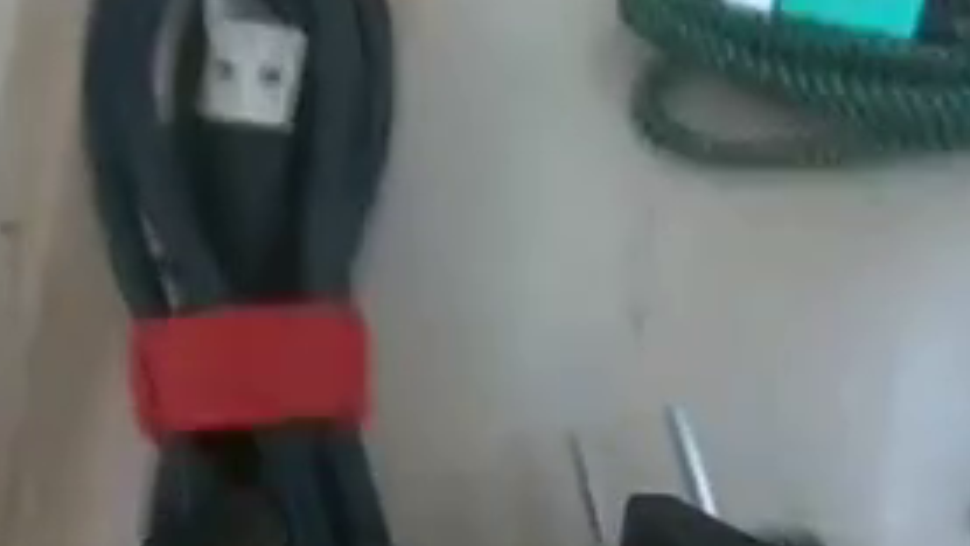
The estimate for the length of the red strap is 1.1 inches.
The red strap is roughly 0.5 inches across.
The z-distance from the camera to the red strap is 5.1 inches.
